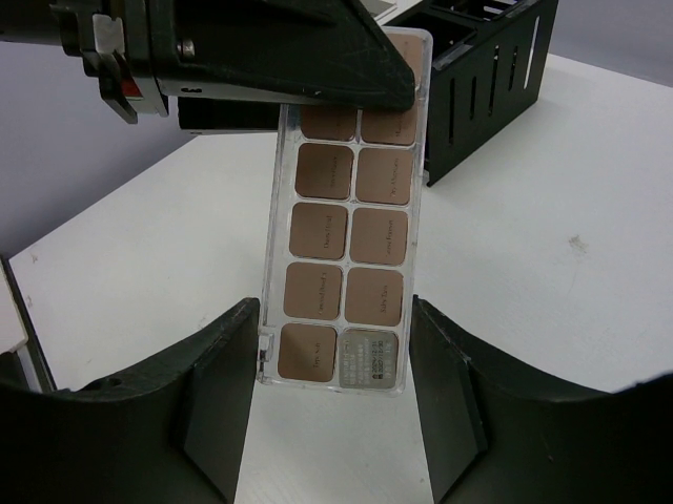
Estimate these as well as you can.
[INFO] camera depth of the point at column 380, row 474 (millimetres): 292
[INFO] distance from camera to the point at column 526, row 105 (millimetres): 480
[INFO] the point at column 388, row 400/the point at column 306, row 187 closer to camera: point at column 306, row 187
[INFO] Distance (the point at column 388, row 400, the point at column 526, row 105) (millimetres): 375
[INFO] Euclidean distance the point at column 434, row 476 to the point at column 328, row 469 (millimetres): 219
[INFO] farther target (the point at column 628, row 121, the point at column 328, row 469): point at column 628, row 121
